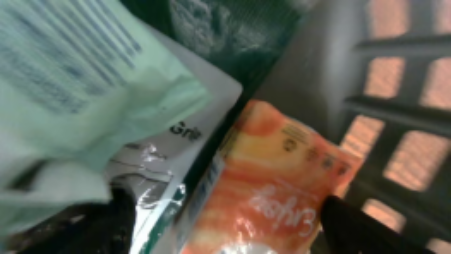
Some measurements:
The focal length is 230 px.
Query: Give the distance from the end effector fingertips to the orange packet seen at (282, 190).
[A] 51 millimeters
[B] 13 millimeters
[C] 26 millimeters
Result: C
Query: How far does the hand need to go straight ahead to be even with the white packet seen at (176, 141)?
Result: 5 millimeters.
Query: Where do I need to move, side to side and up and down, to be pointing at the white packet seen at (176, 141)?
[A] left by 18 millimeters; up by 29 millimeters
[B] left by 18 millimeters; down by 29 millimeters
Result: A
